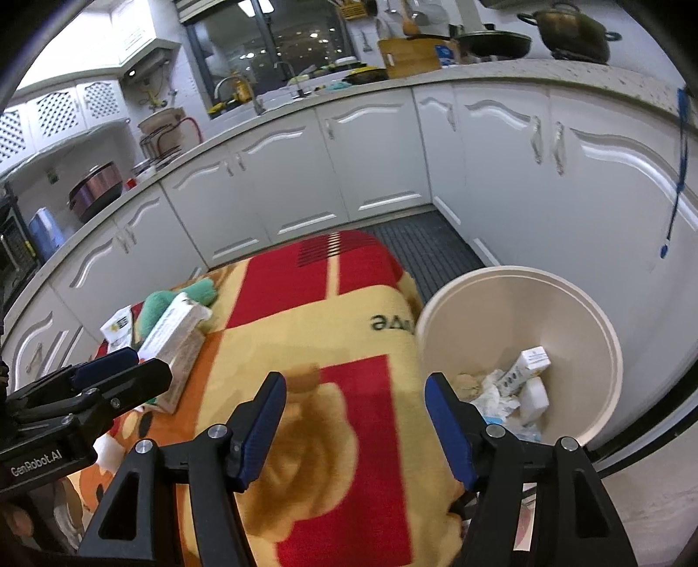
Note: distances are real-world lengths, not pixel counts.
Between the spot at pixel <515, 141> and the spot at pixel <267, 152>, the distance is 1081 mm.
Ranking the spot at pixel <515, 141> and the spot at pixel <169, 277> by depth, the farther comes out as the spot at pixel <169, 277>.
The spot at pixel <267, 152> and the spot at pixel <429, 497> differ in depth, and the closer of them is the spot at pixel <429, 497>.
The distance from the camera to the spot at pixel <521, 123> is 399 mm.
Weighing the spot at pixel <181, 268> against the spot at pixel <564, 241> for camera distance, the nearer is the spot at pixel <564, 241>.
